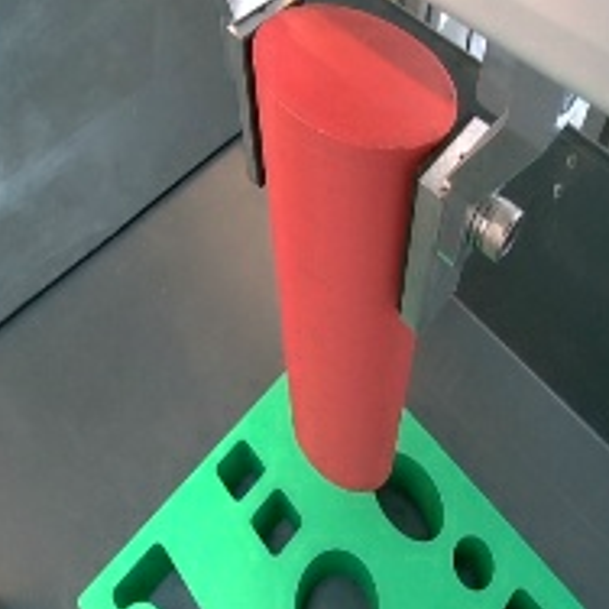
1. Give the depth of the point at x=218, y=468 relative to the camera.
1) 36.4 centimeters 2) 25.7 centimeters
1
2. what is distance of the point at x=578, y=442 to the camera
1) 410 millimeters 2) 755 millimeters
1
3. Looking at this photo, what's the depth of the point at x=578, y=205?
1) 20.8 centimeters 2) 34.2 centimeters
2
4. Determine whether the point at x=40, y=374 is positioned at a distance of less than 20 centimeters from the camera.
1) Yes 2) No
2
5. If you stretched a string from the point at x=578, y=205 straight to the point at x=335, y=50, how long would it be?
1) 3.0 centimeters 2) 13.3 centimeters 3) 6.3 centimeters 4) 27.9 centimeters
4
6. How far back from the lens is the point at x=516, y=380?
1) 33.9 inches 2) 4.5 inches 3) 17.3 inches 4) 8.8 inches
3
